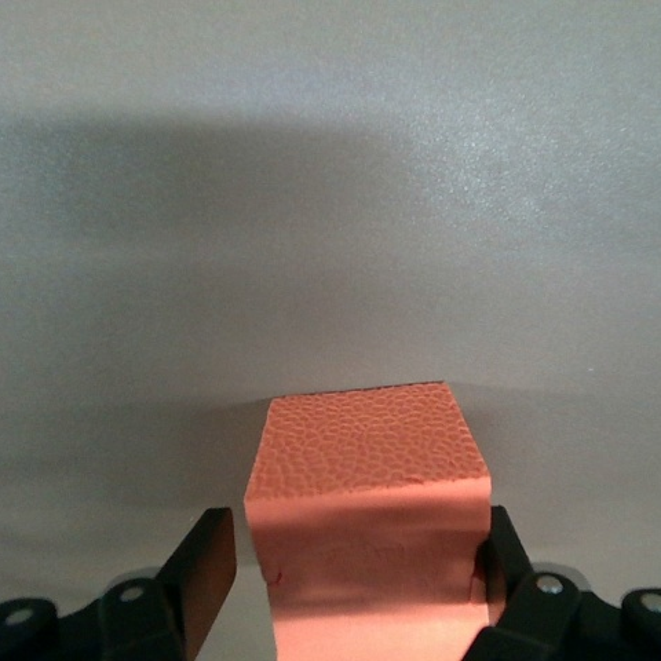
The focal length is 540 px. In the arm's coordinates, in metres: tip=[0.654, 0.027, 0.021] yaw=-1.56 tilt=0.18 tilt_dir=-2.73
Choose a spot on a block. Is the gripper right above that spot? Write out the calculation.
Block: at (368, 492)
Going straight down, the gripper lands at: (356, 526)
Gap right in the image ≈ 0.003 m
Gap up in the image ≈ 0.029 m
Image right, in the arm's axes = (cos(yaw), sin(yaw)) = (cos(-1.56), sin(-1.56)) = (0.011, -1.000)
Image up, in the arm's axes = (-sin(yaw), cos(yaw)) = (1.000, 0.011)
Move = gap right * image right + gap up * image up = 0.003 * (0.011, -1.000) + 0.029 * (1.000, 0.011) = (0.029, -0.003) m
Goal = tip + move = (0.654, 0.027) + (0.029, -0.003) = (0.683, 0.024) m
Distance to move = sqrt(0.029^2 + (-0.003)^2) = 0.029 m
Lined up (within 0.02 m)? 0.029 >= 0.02, so no
